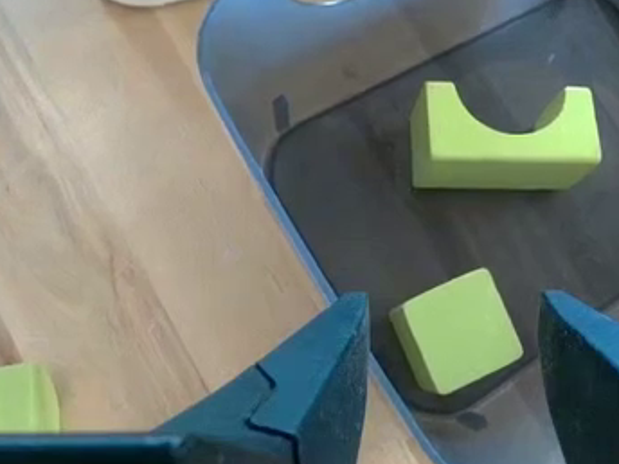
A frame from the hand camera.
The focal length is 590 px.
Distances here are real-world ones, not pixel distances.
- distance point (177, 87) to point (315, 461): 18.0 centimetres
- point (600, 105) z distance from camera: 22.8 centimetres
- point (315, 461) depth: 6.8 centimetres
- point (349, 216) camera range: 21.4 centimetres
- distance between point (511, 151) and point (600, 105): 7.1 centimetres
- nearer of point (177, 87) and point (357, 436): Point (357, 436)
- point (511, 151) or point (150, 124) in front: Point (511, 151)
